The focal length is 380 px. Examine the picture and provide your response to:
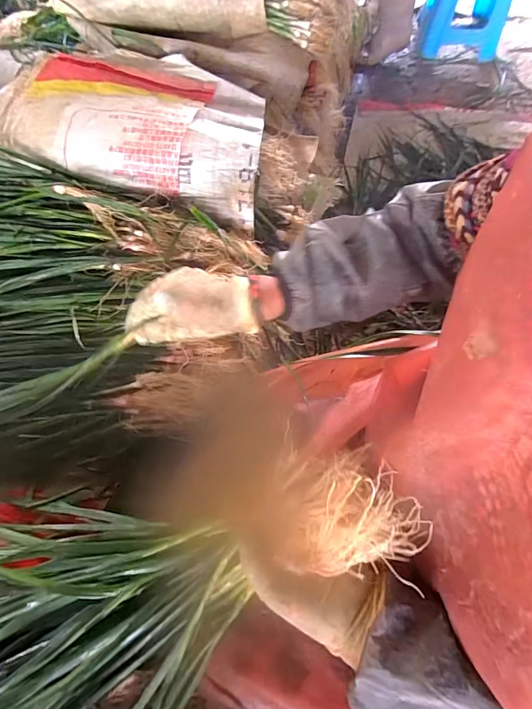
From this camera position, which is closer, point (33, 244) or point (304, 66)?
point (33, 244)

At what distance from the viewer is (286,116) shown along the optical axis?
761 millimetres

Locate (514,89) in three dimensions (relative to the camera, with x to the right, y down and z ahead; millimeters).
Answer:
(915, -990, 1404)

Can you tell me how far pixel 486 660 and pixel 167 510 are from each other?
1.096ft

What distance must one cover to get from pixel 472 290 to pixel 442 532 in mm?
177

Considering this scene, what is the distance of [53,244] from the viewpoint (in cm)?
49.4

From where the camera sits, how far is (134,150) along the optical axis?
1.734 ft

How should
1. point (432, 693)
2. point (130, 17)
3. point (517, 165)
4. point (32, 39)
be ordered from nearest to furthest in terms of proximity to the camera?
point (517, 165) < point (432, 693) < point (130, 17) < point (32, 39)

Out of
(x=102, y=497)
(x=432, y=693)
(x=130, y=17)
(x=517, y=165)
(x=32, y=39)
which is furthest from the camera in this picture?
(x=32, y=39)

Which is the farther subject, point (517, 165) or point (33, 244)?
point (33, 244)

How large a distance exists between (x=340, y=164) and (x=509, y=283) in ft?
3.47

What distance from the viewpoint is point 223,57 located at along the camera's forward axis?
707 millimetres

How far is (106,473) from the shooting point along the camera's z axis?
48.3 cm

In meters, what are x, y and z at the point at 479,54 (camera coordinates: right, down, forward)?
(0.865, -1.229, 1.517)

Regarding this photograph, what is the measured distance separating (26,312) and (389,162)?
111.4 cm

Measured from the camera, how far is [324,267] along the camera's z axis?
0.35 m

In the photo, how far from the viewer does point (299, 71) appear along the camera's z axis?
0.76 m

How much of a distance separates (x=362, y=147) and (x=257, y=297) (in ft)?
3.71

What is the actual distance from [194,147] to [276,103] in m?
0.33

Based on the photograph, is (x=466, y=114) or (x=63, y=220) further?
(x=466, y=114)

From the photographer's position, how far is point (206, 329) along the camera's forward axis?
0.35 metres

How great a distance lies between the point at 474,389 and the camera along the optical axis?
23.2 centimetres

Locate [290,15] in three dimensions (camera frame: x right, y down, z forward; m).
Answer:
(0.051, -0.708, 0.736)
